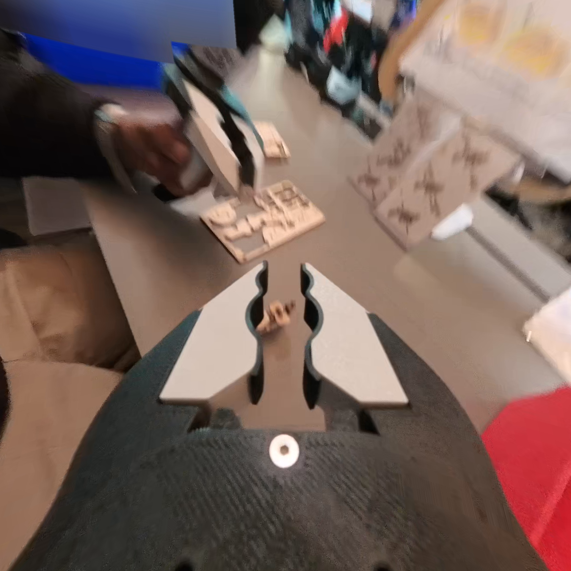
Q: When you look at this picture and think about how far things are from the camera, which would you say is nearer, the wooden parts sheet at [268, 216] or the small wooden sub-assembly at [276, 315]? Tell me briefly.
A: The small wooden sub-assembly.
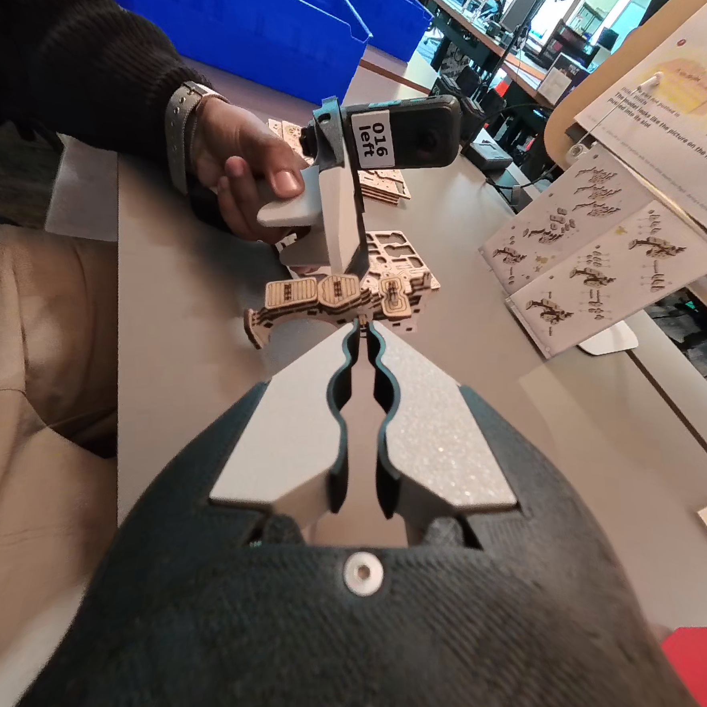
Q: When you look at this picture and think about how far things are from the camera, which would you say is nearer, the spot at pixel [363, 163] or the wooden model at [326, 304]? Tell me briefly.
A: The wooden model at [326, 304].
